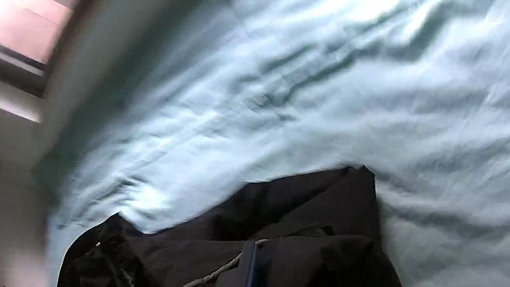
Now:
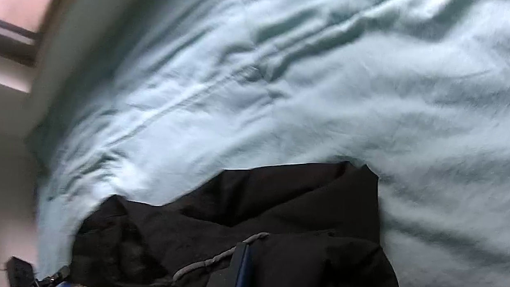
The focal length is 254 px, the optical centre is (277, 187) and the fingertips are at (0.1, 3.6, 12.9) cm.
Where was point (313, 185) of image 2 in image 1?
[323, 186]
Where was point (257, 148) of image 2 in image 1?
[273, 164]
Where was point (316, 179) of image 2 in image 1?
[326, 181]
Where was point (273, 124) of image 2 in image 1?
[285, 143]
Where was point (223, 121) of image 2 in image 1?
[240, 143]
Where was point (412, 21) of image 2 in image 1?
[393, 47]
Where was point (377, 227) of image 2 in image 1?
[377, 217]
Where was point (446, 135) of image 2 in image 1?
[428, 136]
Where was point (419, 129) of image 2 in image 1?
[405, 135]
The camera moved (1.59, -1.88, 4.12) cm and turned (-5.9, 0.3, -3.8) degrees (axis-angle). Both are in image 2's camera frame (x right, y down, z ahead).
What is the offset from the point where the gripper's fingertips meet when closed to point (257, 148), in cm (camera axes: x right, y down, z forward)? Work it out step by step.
Match in image 1: (273, 164)
Lens distortion: small
Corrected for the turn = (273, 164) rotated by (5.9, -0.3, 3.8) degrees = (274, 137)
Disparity in x = 274 - 257 = 17 px
Pixels from centre = 274 - 277 = -3 px
Depth = (focal length * move right - pixels from centre * move ahead) / disparity = (254 * 1.59 - (-3) * 4.12) / 17 = (403.86 - (-12.36)) / 17 = 416.22 / 17 = 24.5 cm
Right of the camera = (x - centre x) * depth / focal length = (257 - 277) * 24.5 / 254 = -1.9 cm
Down from the camera = (y - centre y) * depth / focal length = (148 - 187) * 24.5 / 254 = -3.8 cm
From the fingertips = (right, down, depth) - fingertips = (-1.9, -3.8, 24.5) - (0.1, 3.6, 12.9) = (-2.0, -7.4, 11.6) cm
If I closed now, would that point be between the fingertips? no
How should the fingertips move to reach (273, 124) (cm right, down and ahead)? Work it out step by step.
Match in image 1: (285, 143)
Lens distortion: small
Corrected for the turn = (285, 143) rotated by (5.9, -0.3, 3.8) degrees = (288, 116)
Disparity in x = 288 - 273 = 15 px
Pixels from centre = 288 - 277 = 11 px
Depth = (focal length * move right - pixels from centre * move ahead) / disparity = (254 * 1.59 - 11 * 4.12) / 15 = (403.86 - 45.32) / 15 = 358.54 / 15 = 23.9 cm
Right of the camera: about -0.5 cm
Down from the camera: about -6.1 cm
From the fingertips = (right, down, depth) - fingertips = (-0.5, -6.1, 23.9) - (0.1, 3.6, 12.9) = (-0.6, -9.7, 11.0) cm
If I closed now, would that point be between the fingertips? no
